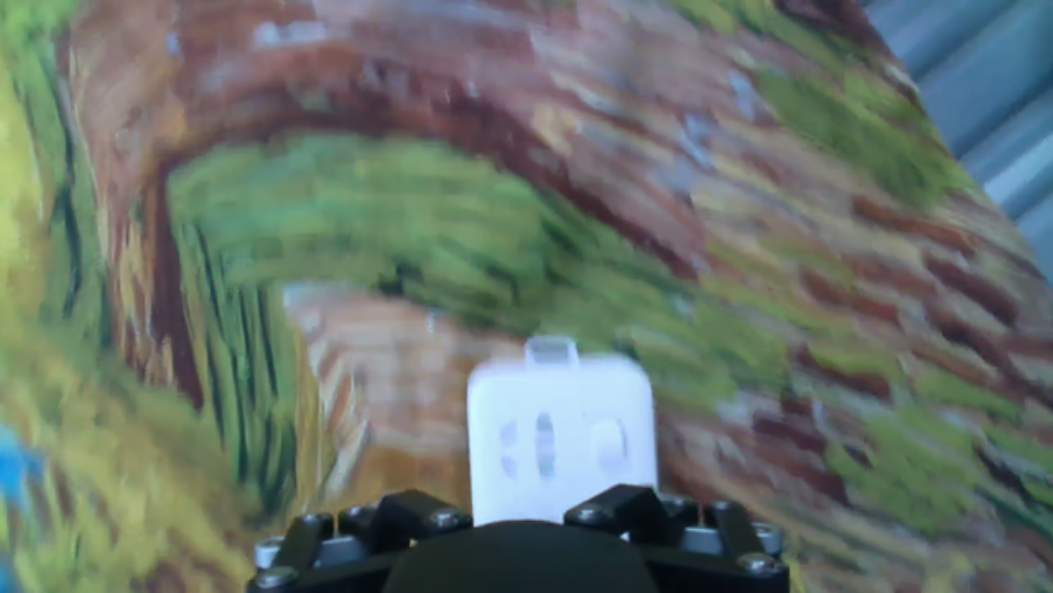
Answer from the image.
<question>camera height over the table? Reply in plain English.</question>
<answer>It's 32.2 cm up.</answer>
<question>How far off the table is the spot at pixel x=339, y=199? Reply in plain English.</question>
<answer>Its height is 0.0 cm.</answer>
